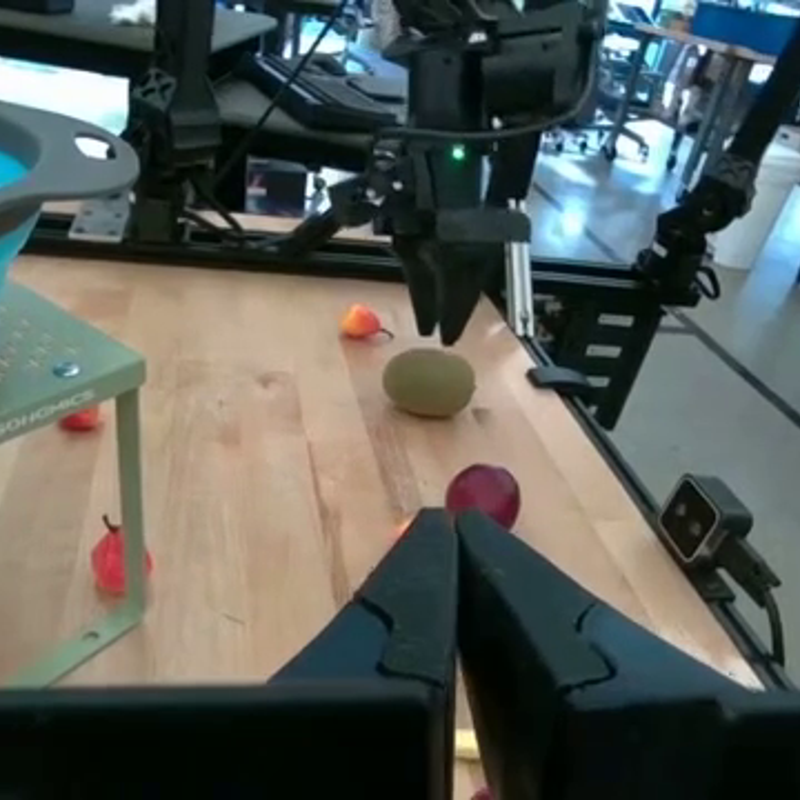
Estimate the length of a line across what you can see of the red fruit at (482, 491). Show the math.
Real size ≈ 4.2 cm
Edge pixels: (451, 482), (518, 502)
Size in pixels = √((518 - 451)² + (502 - 482)²) = 70 px
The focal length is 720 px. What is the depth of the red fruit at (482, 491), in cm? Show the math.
Depth = focal length · real size / size in pixels = 720 · 4.2 / 70 = 43.2 cm
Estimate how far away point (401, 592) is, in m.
0.076
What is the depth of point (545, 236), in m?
3.724
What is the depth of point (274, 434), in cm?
52.0
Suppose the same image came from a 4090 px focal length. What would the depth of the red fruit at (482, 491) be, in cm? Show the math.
Depth = focal length · real size / size in pixels = 4090 · 4.2 / 70 = 245.4 cm
